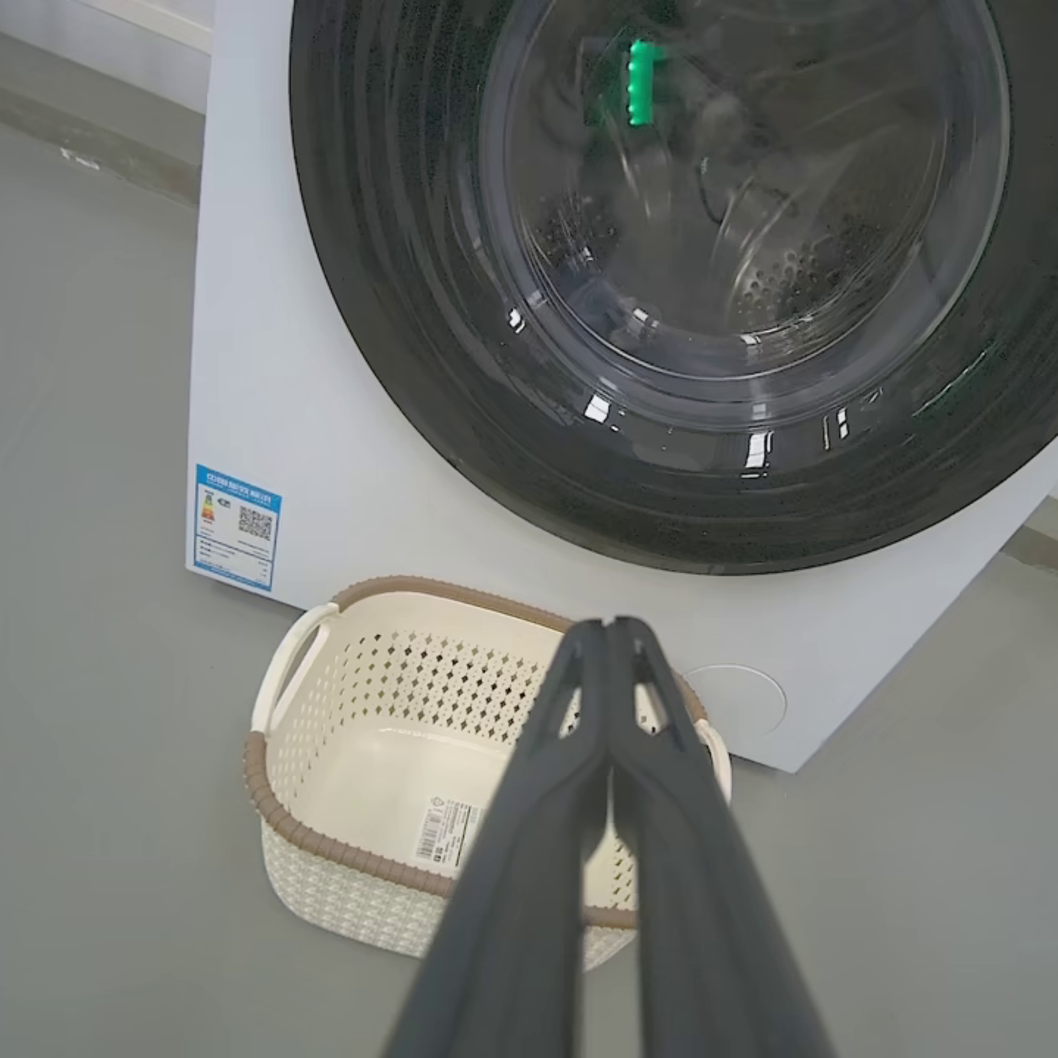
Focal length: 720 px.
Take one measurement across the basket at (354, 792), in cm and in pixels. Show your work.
Physical size ≈ 22.3 cm
Edge pixels: (300, 916), (446, 583)
Apparent size = √((446 − 300)² + (916 − 583)²) = 364 px
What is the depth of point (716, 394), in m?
0.49
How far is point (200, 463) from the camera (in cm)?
52.2
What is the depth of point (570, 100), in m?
0.40
